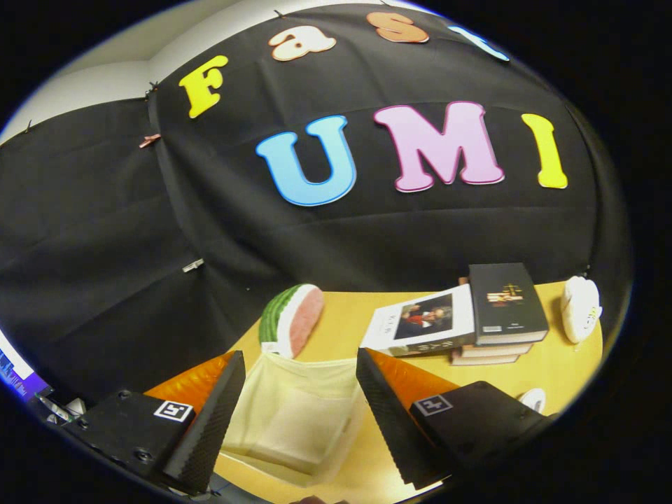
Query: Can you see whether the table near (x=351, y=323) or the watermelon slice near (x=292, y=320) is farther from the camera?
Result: table
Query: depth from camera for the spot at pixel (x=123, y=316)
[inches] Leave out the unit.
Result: 24.3
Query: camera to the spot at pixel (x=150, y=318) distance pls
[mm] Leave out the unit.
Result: 729
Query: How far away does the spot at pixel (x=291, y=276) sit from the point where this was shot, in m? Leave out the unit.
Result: 0.979
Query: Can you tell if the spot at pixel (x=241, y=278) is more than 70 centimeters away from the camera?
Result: Yes
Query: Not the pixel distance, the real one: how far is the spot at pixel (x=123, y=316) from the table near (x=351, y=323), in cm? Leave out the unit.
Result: 93.5
